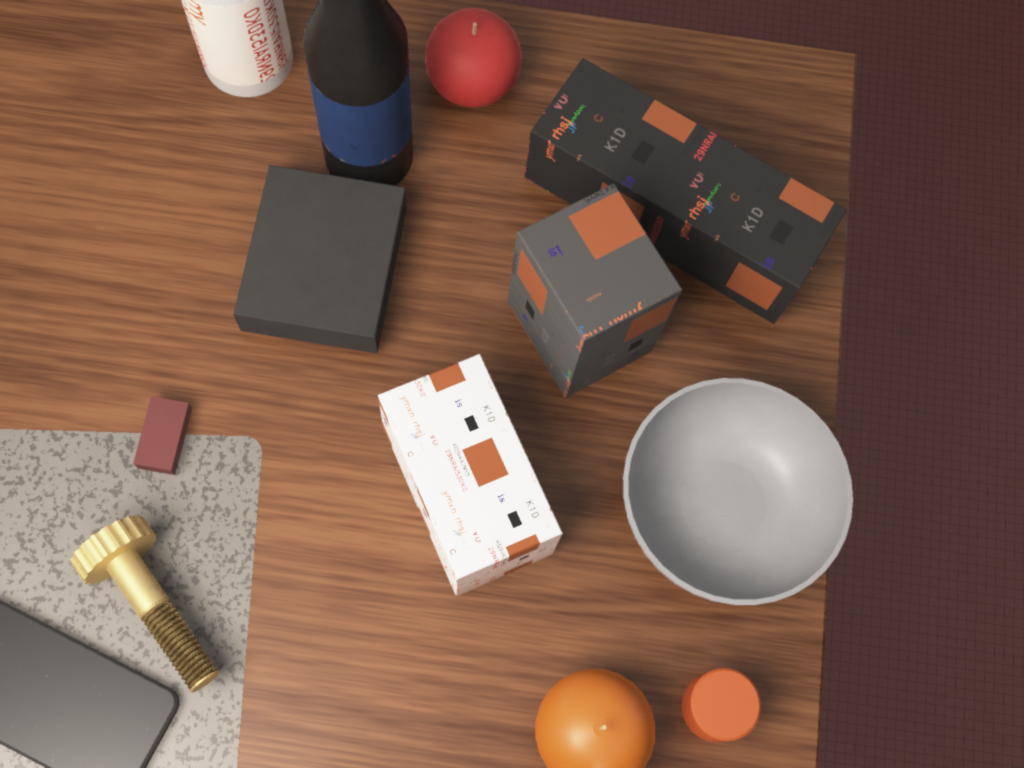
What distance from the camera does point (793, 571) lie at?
0.756 metres

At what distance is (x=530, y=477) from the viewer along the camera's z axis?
716 mm

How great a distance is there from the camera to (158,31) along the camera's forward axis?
0.870 metres

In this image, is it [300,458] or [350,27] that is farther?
[300,458]

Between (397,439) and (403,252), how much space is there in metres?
0.163

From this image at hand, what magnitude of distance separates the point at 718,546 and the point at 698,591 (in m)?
0.058

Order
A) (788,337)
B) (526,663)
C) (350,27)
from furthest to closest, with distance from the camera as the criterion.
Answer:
(788,337) → (526,663) → (350,27)

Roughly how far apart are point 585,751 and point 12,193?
0.514 metres

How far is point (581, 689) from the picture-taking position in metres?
0.698

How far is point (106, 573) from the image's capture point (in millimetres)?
741

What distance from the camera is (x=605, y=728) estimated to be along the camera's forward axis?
0.675m

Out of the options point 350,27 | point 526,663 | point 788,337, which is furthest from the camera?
point 788,337

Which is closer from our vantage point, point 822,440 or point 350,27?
point 350,27

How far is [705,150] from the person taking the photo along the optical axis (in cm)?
79.2

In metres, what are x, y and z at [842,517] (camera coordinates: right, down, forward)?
(0.198, 0.080, 0.750)

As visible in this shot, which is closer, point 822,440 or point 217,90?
point 822,440

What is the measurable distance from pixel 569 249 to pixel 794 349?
0.196m

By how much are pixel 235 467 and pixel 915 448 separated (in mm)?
1011

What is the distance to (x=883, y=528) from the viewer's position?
4.946 feet

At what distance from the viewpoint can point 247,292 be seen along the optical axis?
78.2 centimetres

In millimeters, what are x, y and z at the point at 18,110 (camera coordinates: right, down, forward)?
(-333, -185, 847)

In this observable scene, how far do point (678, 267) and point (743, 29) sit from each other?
3.217ft

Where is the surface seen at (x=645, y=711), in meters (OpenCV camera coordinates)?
(0.075, 0.183, 0.701)
